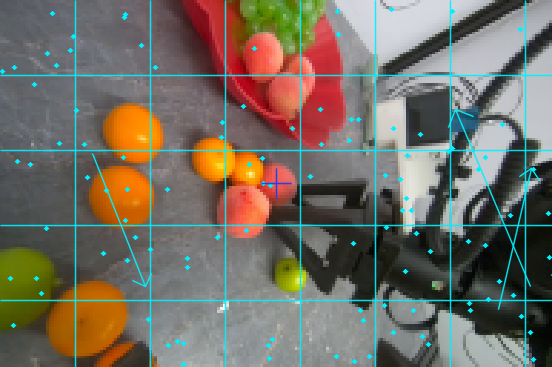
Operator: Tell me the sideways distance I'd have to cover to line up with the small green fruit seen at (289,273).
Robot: right 0.025 m
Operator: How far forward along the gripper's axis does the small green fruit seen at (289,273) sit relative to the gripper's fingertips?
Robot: around 0.114 m
